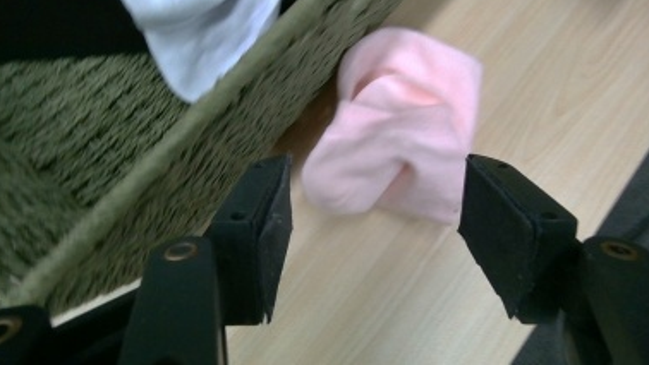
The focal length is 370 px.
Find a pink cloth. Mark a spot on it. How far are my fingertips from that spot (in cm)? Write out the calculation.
Where the fingertips would meet: pixel (373, 184), depth ~ 11.4 cm
Pink cloth: pixel (402, 134), depth ~ 19.2 cm
Forward = object depth - fingertip depth = 19.2 - 11.4 = 7.8 cm
Right of the fingertips ~ 2.2 cm
Down from the fingertips ~ -2.0 cm
Straight-line distance = sqrt(forward**2 + right**2 + down**2) = sqrt(7.8**2 + 2.2**2 + (-2.0)**2) = 8.3 cm
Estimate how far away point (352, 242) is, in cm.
22.7
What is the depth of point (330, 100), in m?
0.23
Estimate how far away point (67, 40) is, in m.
0.20
